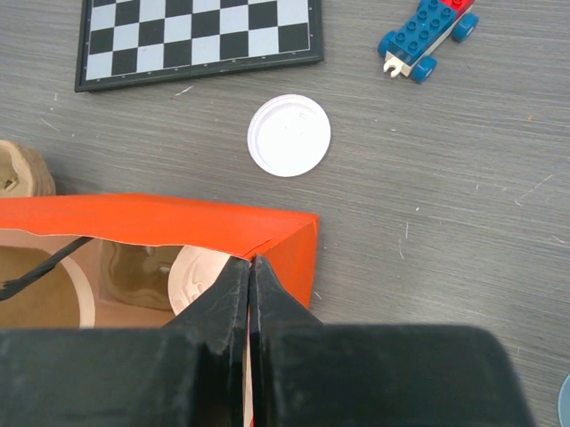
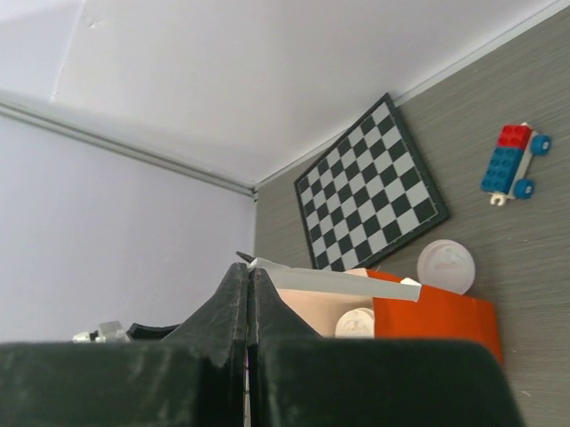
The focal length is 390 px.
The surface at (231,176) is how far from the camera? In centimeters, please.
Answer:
116.8 cm
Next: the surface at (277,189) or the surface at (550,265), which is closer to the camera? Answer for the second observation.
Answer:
The surface at (550,265)
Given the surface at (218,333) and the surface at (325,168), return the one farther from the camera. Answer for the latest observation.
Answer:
The surface at (325,168)
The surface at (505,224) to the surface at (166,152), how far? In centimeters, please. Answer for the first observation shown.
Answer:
37.9 cm
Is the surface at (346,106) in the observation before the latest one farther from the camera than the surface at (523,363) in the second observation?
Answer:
No
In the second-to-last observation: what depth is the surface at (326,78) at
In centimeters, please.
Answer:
45.4 cm
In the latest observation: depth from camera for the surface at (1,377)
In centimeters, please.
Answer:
3.0 cm
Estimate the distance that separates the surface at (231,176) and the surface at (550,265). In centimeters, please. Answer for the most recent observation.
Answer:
84.4 cm
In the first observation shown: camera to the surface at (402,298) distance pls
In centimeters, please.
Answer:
39.5 cm
